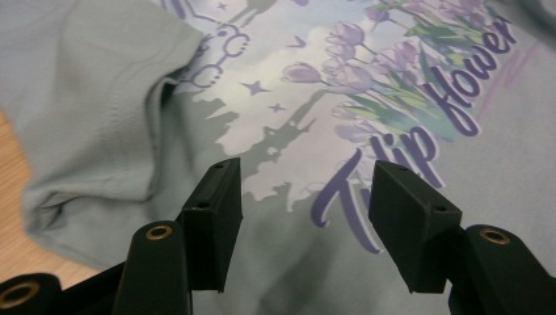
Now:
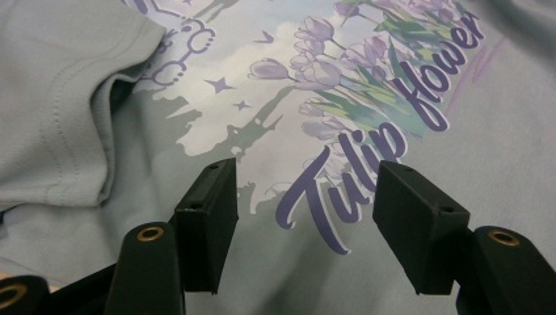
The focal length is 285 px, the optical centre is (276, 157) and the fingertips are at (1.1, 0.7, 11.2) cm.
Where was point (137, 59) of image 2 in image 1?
[180, 63]
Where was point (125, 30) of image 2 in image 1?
[167, 35]
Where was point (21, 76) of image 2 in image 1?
[81, 79]
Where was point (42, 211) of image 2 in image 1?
[97, 204]
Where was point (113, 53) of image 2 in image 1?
[158, 57]
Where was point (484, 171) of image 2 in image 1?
[516, 176]
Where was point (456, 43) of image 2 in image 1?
[488, 49]
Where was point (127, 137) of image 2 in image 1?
[169, 136]
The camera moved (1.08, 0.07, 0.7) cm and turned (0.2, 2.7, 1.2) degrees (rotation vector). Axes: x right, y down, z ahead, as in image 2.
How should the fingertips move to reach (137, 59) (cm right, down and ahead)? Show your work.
Match in image 1: (180, 63)
Lens distortion: small
Without the rotation = (180, 63) rotated by (-0.2, -2.7, -1.2) degrees = (163, 65)
Disparity in x = 163 - 137 = 26 px
Pixels from centre = 163 - 276 = -113 px
Depth = (focal length * move right - pixels from centre * move ahead) / disparity = (285 * 1.08 - (-113) * 0.7) / 26 = (307.8 - (-79.1)) / 26 = 386.9 / 26 = 14.9 cm
Right of the camera = (x - centre x) * depth / focal length = (137 - 276) * 14.9 / 285 = -7.3 cm
Down from the camera = (y - centre y) * depth / focal length = (59 - 157) * 14.9 / 285 = -5.1 cm
Offset = (right, down, depth) - fingertips = (-7.3, -5.1, 14.9) - (1.1, 0.7, 11.2) = (-8.4, -5.8, 3.7) cm
Between the fingers? no
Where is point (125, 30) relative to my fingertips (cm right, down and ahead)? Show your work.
Match in image 1: (167, 35)
Lens distortion: small
Without the rotation = (167, 35) rotated by (-0.2, -2.7, -1.2) degrees = (149, 36)
Disparity in x = 149 - 125 = 24 px
Pixels from centre = 149 - 276 = -127 px
Depth = (focal length * move right - pixels from centre * move ahead) / disparity = (285 * 1.08 - (-127) * 0.7) / 24 = (307.8 - (-88.9)) / 24 = 396.7 / 24 = 16.5 cm
Right of the camera ~ -8.9 cm
Down from the camera ~ -7.4 cm
Offset = (right, down, depth) - fingertips = (-8.9, -7.4, 16.5) - (1.1, 0.7, 11.2) = (-10.0, -8.1, 5.3) cm
Between the fingers? no
